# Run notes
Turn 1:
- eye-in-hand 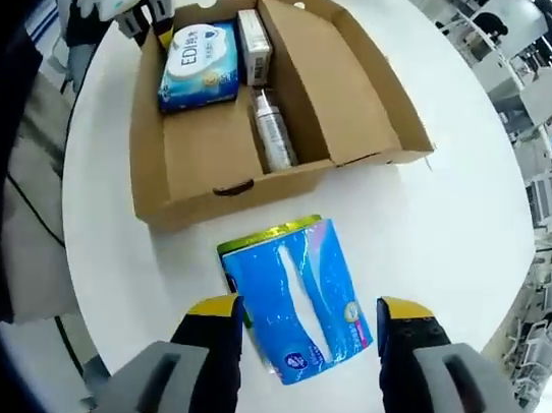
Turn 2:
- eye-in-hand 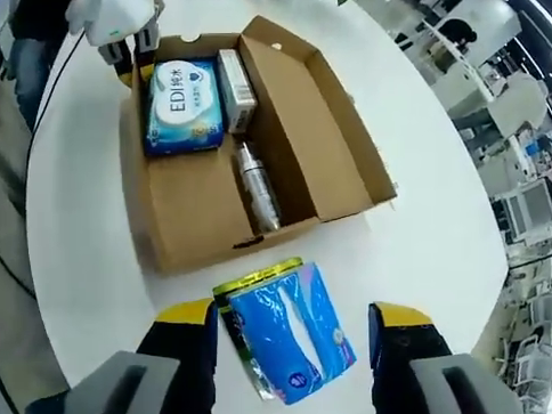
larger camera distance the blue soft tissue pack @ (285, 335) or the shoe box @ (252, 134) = The shoe box
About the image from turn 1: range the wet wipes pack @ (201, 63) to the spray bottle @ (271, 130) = 12 cm
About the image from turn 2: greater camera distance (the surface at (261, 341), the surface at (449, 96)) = The surface at (449, 96)
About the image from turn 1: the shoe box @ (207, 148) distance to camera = 23 cm
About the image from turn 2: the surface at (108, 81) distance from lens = 28 cm
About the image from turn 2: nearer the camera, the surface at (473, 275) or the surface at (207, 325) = The surface at (207, 325)
